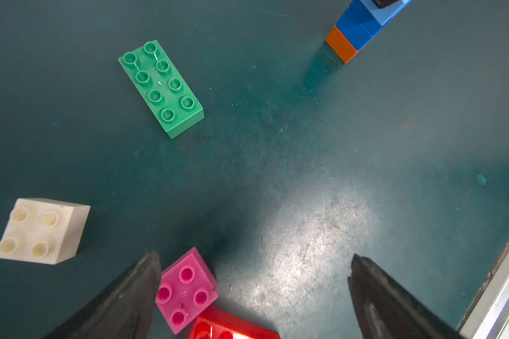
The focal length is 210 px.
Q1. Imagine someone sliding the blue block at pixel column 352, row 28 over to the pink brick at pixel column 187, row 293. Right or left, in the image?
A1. left

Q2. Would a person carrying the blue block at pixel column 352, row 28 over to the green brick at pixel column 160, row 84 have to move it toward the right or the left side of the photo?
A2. left

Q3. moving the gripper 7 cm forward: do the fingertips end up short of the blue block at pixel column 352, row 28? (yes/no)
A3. yes

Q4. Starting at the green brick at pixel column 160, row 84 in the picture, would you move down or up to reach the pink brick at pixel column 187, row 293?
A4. down

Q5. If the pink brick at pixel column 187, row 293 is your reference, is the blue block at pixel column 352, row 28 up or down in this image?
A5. up

